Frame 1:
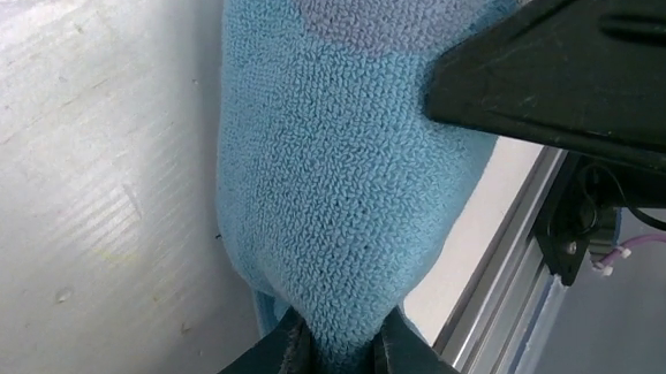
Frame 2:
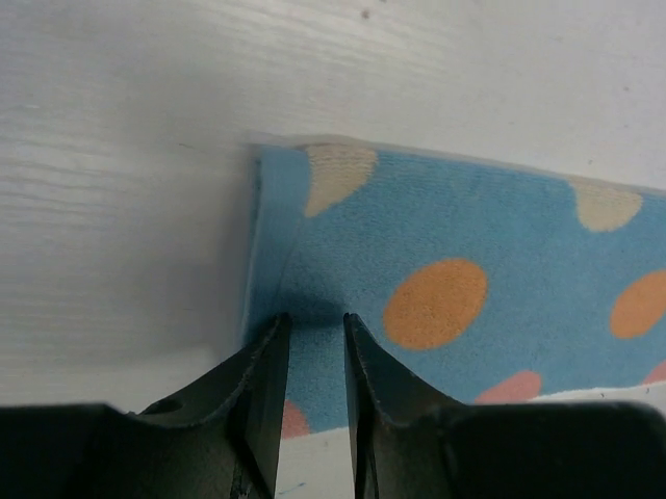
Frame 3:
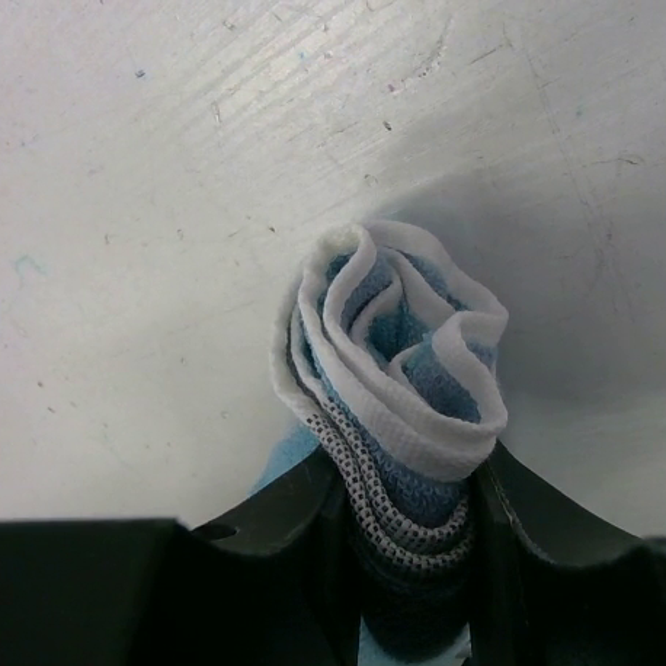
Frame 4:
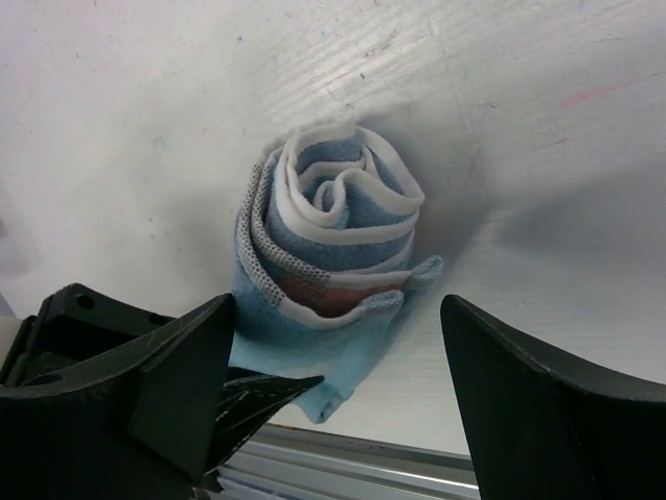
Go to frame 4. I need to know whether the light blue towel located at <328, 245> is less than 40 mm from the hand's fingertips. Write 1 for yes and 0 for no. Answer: 1
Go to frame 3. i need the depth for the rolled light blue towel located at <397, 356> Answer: 120 mm, roughly.
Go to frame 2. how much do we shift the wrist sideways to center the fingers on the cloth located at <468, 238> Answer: 60 mm to the right to line up with the cloth located at <468, 238>.
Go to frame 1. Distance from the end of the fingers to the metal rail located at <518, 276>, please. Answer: Distance is 182 mm.
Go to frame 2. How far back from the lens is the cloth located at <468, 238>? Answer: 163 mm or so.
